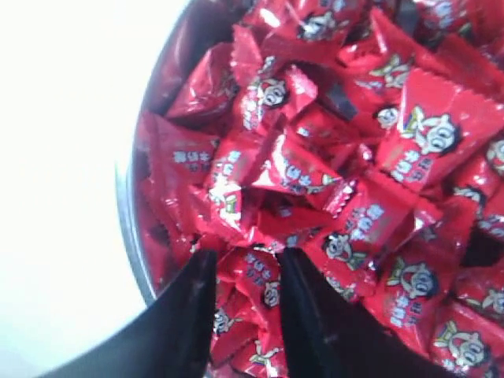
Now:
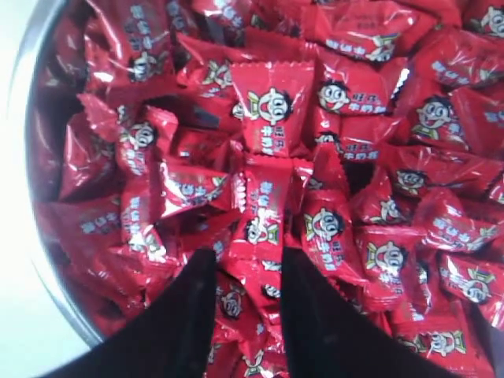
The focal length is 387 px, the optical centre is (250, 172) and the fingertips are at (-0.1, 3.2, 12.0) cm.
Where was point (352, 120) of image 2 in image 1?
out of view
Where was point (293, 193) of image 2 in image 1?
[398, 230]
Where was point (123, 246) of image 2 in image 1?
[201, 189]
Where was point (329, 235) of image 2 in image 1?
[414, 293]
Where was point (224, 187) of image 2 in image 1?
[329, 187]
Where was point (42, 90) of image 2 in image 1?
[200, 3]
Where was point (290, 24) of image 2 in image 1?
[499, 52]
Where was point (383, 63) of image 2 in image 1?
out of view
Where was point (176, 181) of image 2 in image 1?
[286, 159]
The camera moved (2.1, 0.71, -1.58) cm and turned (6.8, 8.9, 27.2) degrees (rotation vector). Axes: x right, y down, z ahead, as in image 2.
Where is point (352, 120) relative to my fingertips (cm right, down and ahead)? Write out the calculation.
Same point in image 1: out of view, so can't triangulate
Depth by eye ≈ 15.4 cm
Right of the camera = (x - centre x) * depth / focal length = (352 - 250) * 15.4 / 387 = 4.1 cm
Down from the camera = (y - centre y) * depth / focal length = (120 - 172) * 15.4 / 387 = -2.1 cm
From the fingertips = (right, down, depth) - fingertips = (4.1, -2.1, 15.4) - (-0.1, 3.2, 12.0) = (4.2, -5.3, 3.4) cm
Would closing now pinch that exact spot? no
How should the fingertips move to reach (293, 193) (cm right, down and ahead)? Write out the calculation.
Same point in image 1: (398, 230)
Lens distortion: small
Corrected for the turn = (398, 230) rotated by (-6.8, -8.9, -27.2) degrees = (356, 214)
Shift in x = 356 - 293 = 63 px
Pixels from centre = 356 - 250 = 106 px
Depth = (focal length * move right - pixels from centre * move ahead) / shift = (387 * 2.1 - 106 * (-1.58)) / 63 = (812.7 - (-167.48)) / 63 = 980.18 / 63 = 15.6 cm
Right of the camera = (x - centre x) * depth / focal length = (293 - 250) * 15.6 / 387 = 1.7 cm
Down from the camera = (y - centre y) * depth / focal length = (193 - 172) * 15.6 / 387 = 0.8 cm
From the fingertips = (right, down, depth) - fingertips = (1.7, 0.8, 15.6) - (-0.1, 3.2, 12.0) = (1.8, -2.4, 3.6) cm
Would closing now pinch that exact spot? no
